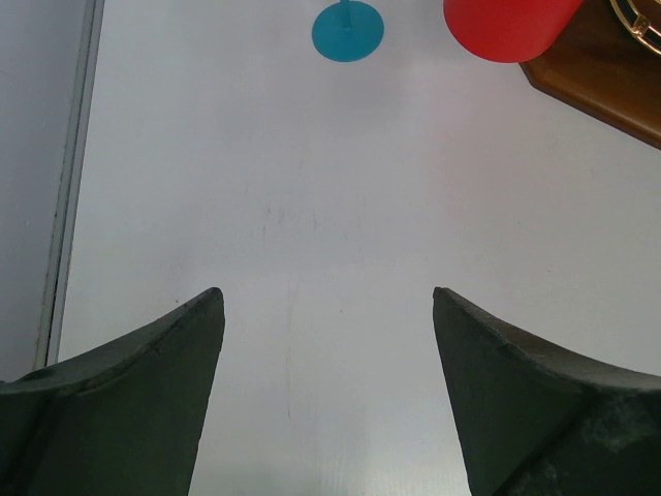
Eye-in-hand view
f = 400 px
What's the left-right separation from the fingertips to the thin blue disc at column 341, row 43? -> 1.2 cm right
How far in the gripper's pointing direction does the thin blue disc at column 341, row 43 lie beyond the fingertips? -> 34.3 cm
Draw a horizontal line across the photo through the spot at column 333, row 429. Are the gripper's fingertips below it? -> no
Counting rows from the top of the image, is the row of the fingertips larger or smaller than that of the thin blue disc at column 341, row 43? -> larger
